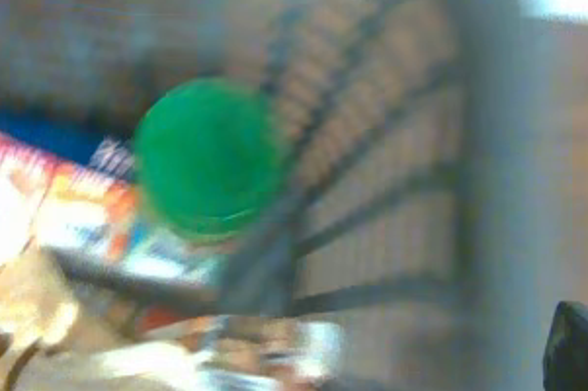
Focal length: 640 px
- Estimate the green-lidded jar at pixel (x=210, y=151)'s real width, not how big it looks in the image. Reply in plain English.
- 7.0 centimetres, roughly.
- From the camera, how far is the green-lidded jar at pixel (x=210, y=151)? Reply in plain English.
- Approximately 30.7 centimetres.
